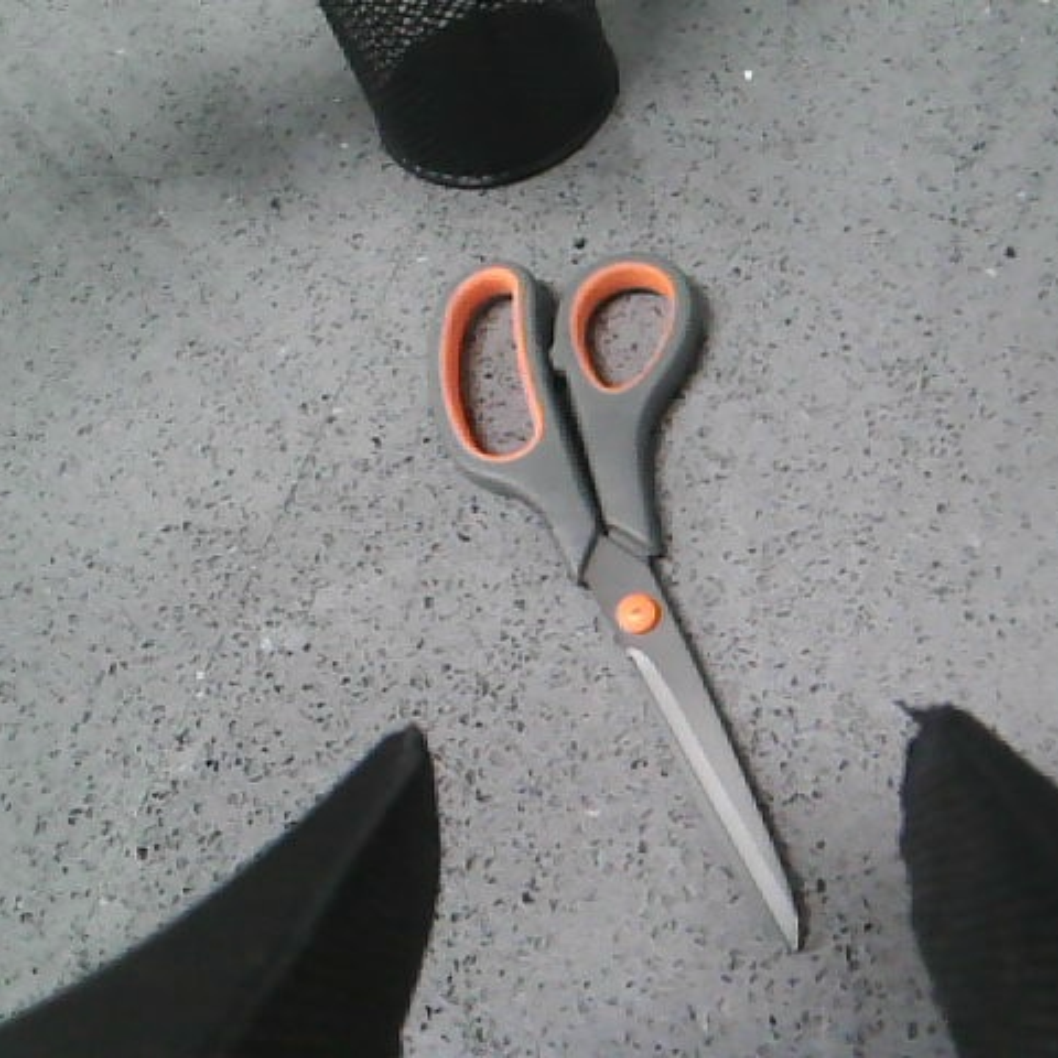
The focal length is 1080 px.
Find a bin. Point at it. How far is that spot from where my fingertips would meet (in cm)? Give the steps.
Where the fingertips would meet: at (682, 799), depth ≈ 11.7 cm
Bin: at (474, 82), depth ≈ 33.2 cm
Ahead = object depth - fingertip depth = 33.2 - 11.7 = 21.5 cm
Right of the fingertips ≈ -6.2 cm
Down from the fingertips ≈ -16.2 cm
Total distance = sqrt(ahead^2 + right^2 + down^2) = sqrt(21.5^2 + (-6.2)^2 + (-16.2)^2) = 27.6 cm
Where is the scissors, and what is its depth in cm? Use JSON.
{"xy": [600, 532], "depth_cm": 27.1}
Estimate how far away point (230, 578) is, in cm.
29.1
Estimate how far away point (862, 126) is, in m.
0.334
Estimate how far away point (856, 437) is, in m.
0.280
